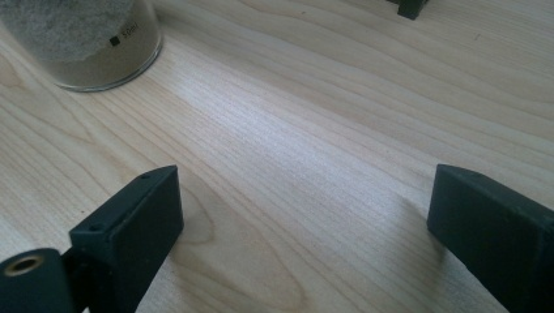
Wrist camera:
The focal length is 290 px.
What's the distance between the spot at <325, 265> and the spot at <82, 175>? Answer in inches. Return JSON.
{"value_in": 3.5}
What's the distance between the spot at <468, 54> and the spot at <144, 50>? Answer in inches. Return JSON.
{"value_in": 5.7}
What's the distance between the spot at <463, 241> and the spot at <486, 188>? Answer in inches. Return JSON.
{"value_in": 0.6}
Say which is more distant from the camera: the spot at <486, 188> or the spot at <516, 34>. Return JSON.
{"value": "spot at <516, 34>"}
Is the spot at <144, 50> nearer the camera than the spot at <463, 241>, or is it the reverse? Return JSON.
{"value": "spot at <463, 241>"}
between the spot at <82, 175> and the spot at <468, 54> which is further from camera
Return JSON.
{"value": "spot at <468, 54>"}
